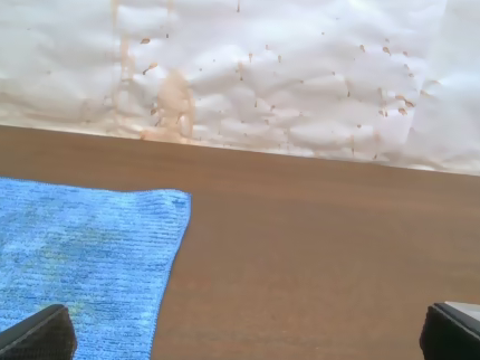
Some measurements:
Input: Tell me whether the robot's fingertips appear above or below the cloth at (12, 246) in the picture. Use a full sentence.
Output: The robot's fingertips appear below the cloth at (12, 246) in the picture.
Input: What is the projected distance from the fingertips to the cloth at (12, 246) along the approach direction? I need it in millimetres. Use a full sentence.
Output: Looking down the gripper's axis, the fingertips are behind the cloth at (12, 246) by 205 millimetres.
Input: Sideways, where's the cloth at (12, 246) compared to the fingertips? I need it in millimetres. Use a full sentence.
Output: Measured left/right from the fingertips, the cloth at (12, 246) sits 235 millimetres left.
